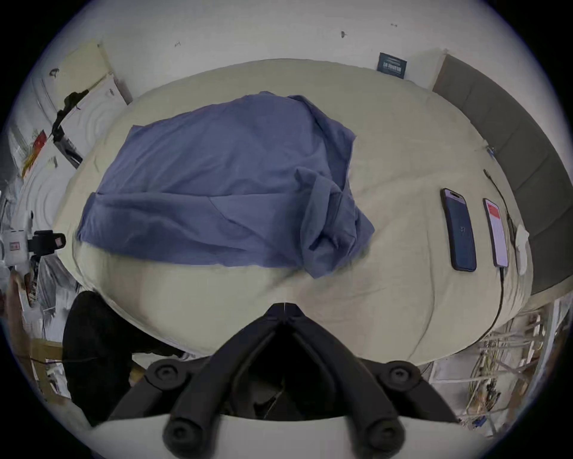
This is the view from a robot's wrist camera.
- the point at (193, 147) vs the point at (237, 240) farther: the point at (193, 147)
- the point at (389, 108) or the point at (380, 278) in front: the point at (380, 278)
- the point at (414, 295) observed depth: 0.16 metres
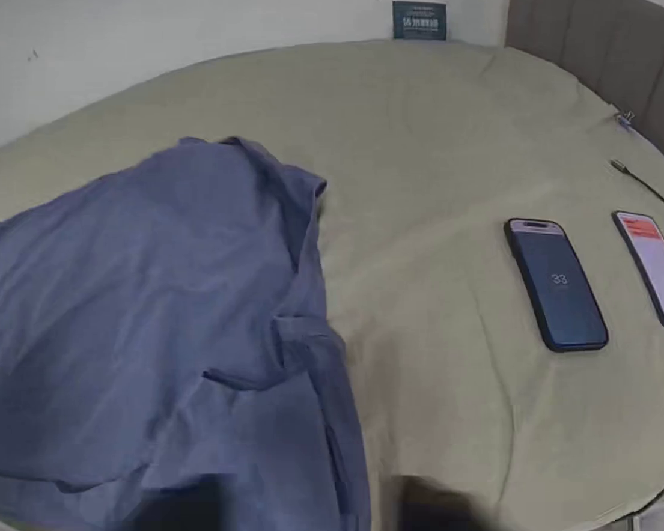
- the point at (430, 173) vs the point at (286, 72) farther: the point at (286, 72)
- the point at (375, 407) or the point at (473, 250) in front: the point at (375, 407)
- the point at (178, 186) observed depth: 0.37 metres
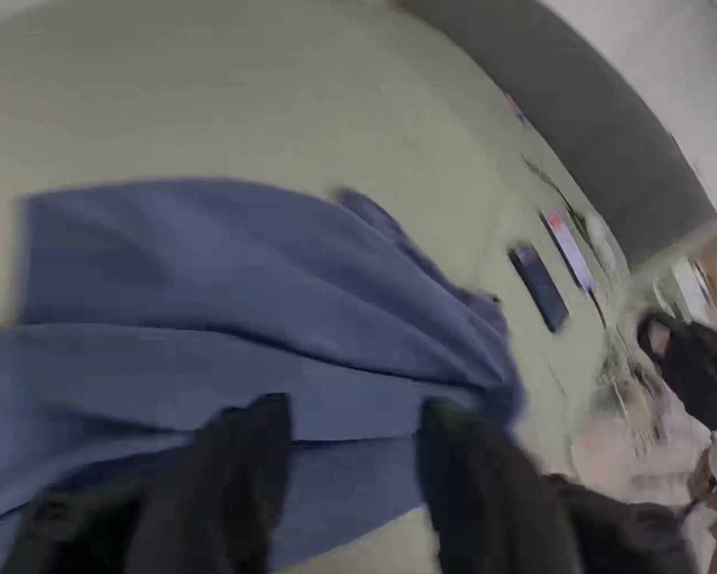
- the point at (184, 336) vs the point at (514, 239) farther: the point at (514, 239)
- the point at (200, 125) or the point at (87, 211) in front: the point at (87, 211)
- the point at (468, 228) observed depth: 0.42 metres
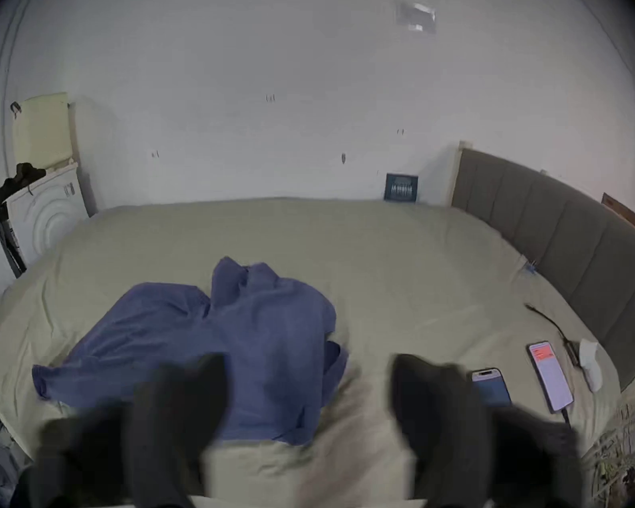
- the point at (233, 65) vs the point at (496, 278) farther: the point at (233, 65)
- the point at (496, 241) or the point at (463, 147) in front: the point at (496, 241)
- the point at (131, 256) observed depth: 0.55 metres
